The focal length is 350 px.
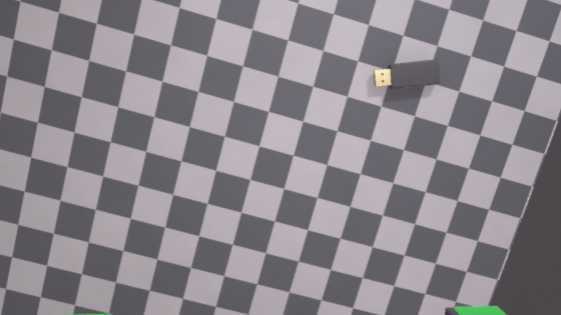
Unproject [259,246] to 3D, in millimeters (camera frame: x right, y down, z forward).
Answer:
(-17, 74, 290)

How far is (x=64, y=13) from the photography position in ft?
0.89

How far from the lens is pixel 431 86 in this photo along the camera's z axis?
27.4 centimetres

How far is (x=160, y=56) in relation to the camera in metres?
0.27

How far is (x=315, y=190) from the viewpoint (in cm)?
28.4

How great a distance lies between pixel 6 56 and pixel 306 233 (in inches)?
10.53

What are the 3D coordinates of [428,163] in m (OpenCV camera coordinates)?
(0.121, 0.005, 0.281)

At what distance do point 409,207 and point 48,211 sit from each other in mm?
292

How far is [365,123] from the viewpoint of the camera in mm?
278

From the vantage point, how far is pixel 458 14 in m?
0.27

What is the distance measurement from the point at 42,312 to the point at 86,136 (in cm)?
15.4

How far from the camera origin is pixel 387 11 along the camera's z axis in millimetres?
268

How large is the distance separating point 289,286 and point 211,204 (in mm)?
95

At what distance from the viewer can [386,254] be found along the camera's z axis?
29.0 cm
